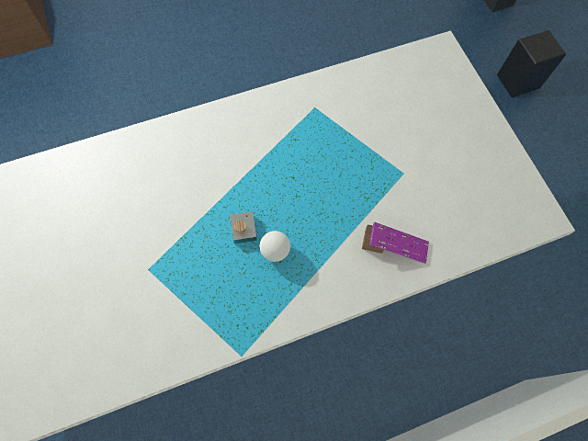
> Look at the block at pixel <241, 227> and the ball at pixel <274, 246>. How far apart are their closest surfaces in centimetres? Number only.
1.6
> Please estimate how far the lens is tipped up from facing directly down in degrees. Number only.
22
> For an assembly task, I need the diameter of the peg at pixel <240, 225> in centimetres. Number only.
2.6
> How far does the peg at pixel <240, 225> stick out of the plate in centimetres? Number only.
1.4
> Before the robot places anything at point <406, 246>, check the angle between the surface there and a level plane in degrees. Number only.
18
